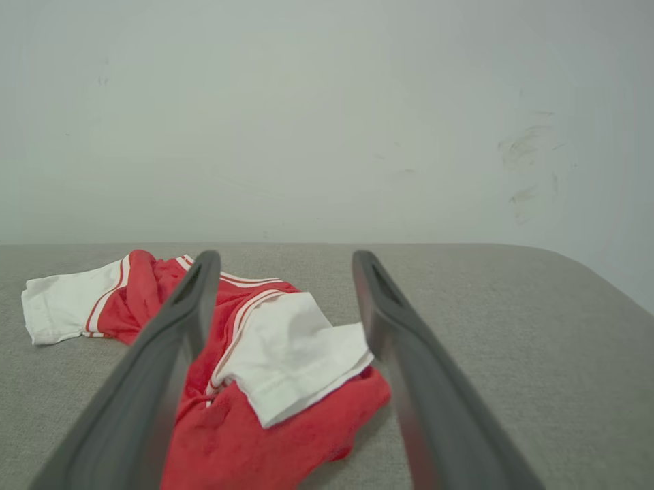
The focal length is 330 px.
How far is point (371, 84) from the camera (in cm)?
55.0
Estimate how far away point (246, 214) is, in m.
0.666
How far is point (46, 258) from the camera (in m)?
0.497
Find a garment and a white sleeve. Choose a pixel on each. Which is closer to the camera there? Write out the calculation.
Garment: at (286, 390), depth ≈ 18.7 cm
White sleeve: at (298, 356), depth ≈ 21.7 cm
Depths: 18.7 < 21.7
Closer: garment
